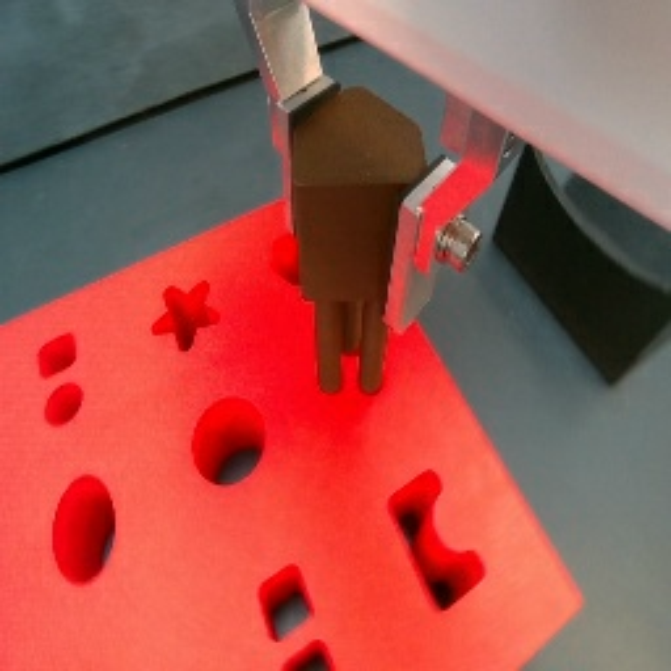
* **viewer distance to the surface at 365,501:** 7.4 in
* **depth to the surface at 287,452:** 7.7 in
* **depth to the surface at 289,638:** 6.4 in
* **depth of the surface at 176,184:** 13.8 in
